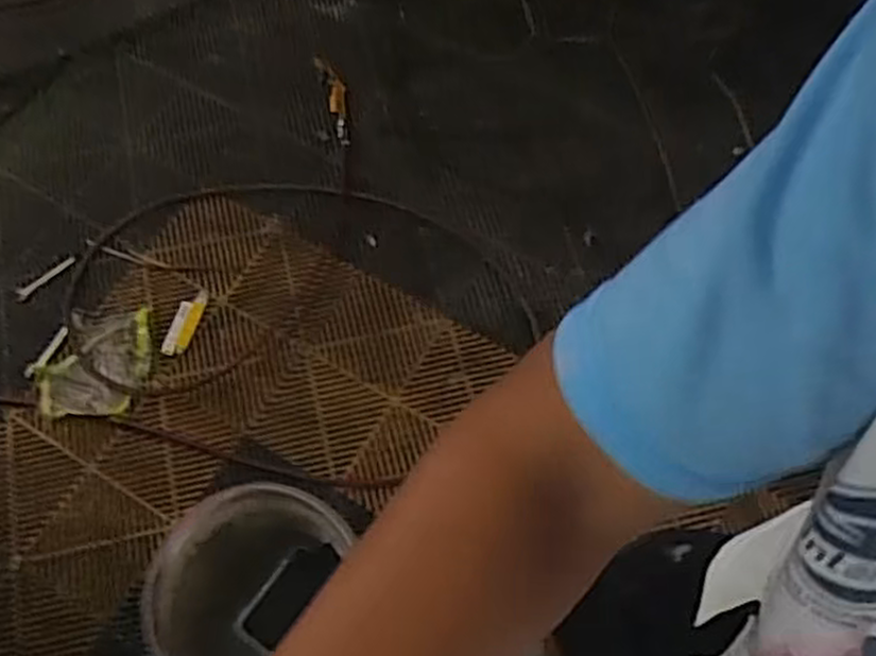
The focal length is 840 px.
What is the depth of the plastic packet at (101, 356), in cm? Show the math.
Opposite edges: (35, 372), (151, 372)
Actual size: about 21.5 cm
Size in the image = 151 - 35 = 116 px
Distance = focal length * actual size / size in the image = 840 * 21.5 / 116 = 155.7 cm
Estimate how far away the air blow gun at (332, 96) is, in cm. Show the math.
Opposite edges: (319, 56), (343, 147)
Actual size: about 20.3 cm
Size in the image = sqrt((343 - 319)^2 + (147 - 56)^2) = 94 px
Distance = focal length * actual size / size in the image = 840 * 20.3 / 94 = 181.4 cm
